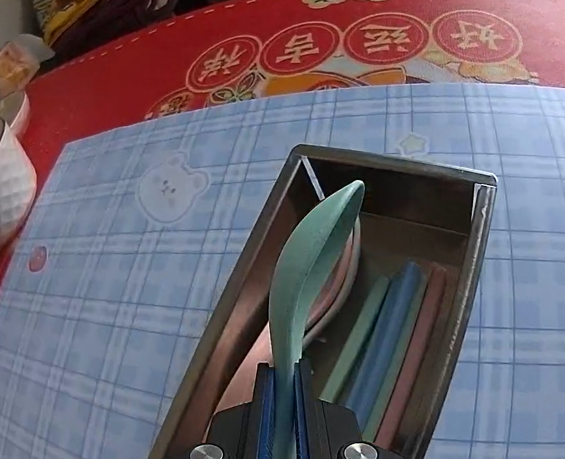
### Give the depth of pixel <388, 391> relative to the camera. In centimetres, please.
About 15.4 centimetres

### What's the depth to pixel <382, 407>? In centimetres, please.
About 15.1 centimetres

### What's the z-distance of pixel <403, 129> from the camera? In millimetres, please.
About 232 millimetres

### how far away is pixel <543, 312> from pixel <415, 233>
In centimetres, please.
About 7.4 centimetres

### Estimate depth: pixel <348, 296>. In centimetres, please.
About 18.5 centimetres

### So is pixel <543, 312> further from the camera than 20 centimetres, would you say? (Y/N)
N

